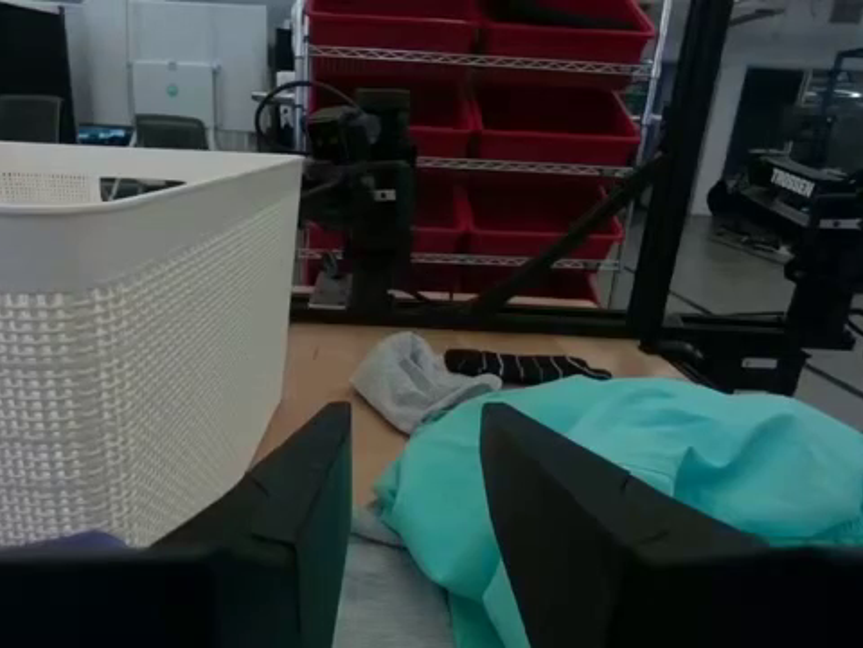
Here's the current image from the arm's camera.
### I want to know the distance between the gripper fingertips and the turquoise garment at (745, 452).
27.8 cm

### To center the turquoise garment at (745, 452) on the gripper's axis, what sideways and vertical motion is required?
18.8 cm to the right / 11.1 cm down

